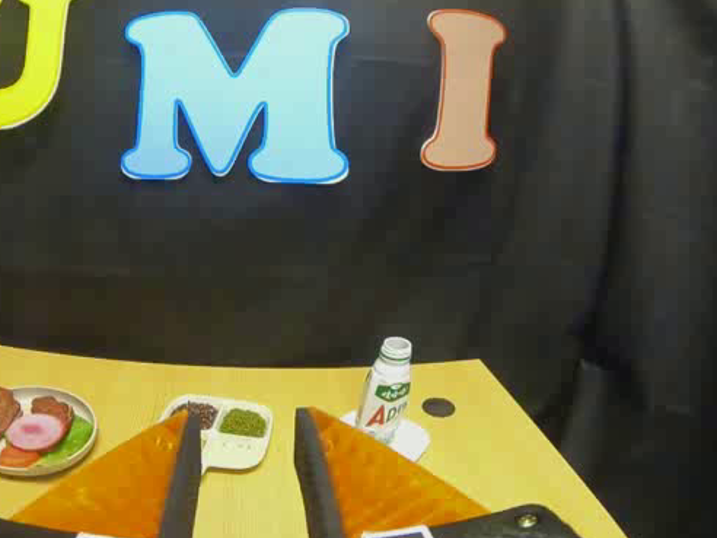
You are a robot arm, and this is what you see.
<question>Given the spot at pixel (564, 273) and the spot at pixel (510, 473), return the one closer to the camera.</question>
<answer>Comparing the spot at pixel (564, 273) and the spot at pixel (510, 473), the smaller distance from the camera belongs to the spot at pixel (510, 473).</answer>
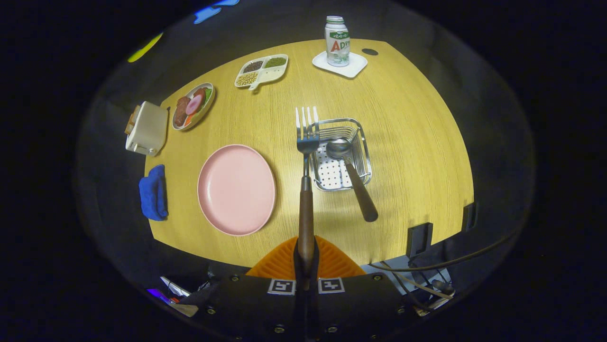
<question>Given the spot at pixel (313, 253) and the spot at pixel (205, 111), return the one closer to the camera.</question>
<answer>Comparing the spot at pixel (313, 253) and the spot at pixel (205, 111), the smaller distance from the camera belongs to the spot at pixel (313, 253).</answer>
